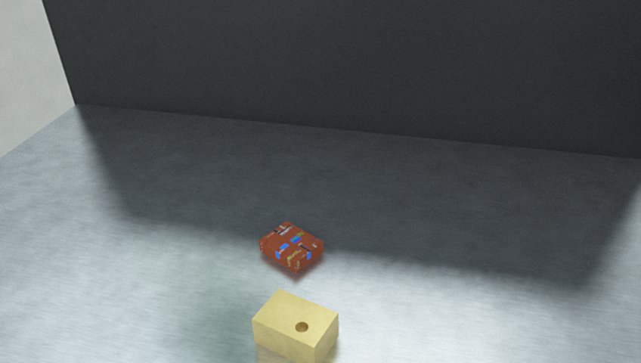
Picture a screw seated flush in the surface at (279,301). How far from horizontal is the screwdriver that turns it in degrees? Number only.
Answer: 90
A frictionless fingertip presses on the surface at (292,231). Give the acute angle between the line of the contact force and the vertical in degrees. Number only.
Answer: 0
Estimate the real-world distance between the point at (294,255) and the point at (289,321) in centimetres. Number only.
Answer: 19.0
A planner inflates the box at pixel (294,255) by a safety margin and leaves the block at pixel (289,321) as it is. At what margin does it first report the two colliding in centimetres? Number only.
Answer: 9.6
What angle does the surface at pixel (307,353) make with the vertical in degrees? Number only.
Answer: 0
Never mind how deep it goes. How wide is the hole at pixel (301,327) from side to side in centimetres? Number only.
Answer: 2.2
